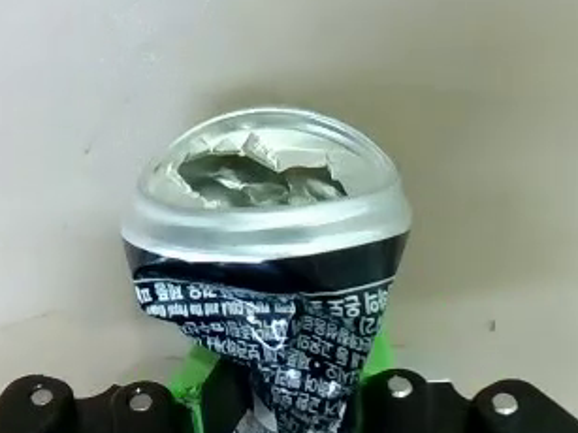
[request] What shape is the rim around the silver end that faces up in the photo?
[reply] round
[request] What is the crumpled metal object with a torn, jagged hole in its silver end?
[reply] a crushed drink can
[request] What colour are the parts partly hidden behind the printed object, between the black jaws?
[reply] green
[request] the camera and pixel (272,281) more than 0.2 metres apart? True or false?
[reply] False
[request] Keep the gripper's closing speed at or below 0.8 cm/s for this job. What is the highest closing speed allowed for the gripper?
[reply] 0.8 cm/s
